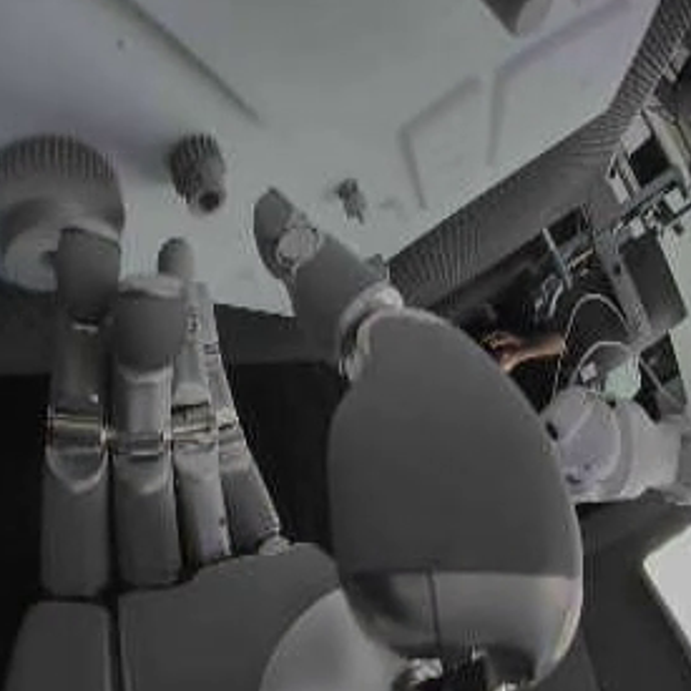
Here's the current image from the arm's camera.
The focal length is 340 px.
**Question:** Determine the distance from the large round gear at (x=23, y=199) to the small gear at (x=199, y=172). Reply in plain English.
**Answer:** Best guess: 6.1 centimeters.

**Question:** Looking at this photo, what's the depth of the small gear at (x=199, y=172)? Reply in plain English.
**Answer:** Its depth is about 10.6 centimeters.

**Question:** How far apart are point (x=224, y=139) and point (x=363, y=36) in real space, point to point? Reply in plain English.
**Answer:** roughly 6.1 centimeters

